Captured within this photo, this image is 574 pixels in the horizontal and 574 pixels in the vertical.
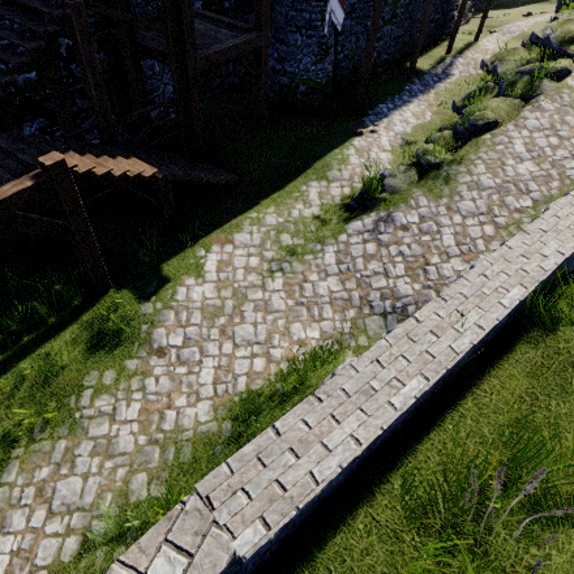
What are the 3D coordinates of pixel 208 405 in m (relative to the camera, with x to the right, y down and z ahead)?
(-1.41, 2.11, 7.57)

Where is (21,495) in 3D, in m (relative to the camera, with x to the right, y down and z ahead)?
(-4.11, 3.22, 6.64)

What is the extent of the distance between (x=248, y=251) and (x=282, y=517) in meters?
8.04

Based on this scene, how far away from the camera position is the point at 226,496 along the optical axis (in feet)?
8.16

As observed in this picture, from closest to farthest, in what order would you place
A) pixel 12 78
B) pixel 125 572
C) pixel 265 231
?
pixel 125 572 < pixel 12 78 < pixel 265 231

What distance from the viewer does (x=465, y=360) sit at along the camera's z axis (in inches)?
138

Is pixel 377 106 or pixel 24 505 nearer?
pixel 24 505

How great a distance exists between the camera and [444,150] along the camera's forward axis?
11.8m

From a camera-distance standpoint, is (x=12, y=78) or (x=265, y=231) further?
(x=265, y=231)

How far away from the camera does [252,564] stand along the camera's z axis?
8.28 ft

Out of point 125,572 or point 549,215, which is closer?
point 125,572

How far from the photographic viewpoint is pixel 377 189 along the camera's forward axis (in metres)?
11.3

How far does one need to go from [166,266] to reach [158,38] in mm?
6595

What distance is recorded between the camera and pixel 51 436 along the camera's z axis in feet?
23.9

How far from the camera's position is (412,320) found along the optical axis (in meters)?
3.45

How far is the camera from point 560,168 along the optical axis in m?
10.7

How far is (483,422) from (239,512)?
6.83 feet

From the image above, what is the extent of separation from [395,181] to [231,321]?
5.91 metres

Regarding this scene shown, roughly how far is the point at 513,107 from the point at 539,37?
550cm

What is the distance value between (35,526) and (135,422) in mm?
1915

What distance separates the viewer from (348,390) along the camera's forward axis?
299cm

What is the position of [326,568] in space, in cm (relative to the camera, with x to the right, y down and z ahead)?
(26, 180, 270)

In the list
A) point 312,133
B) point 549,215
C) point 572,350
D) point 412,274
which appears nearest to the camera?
point 572,350
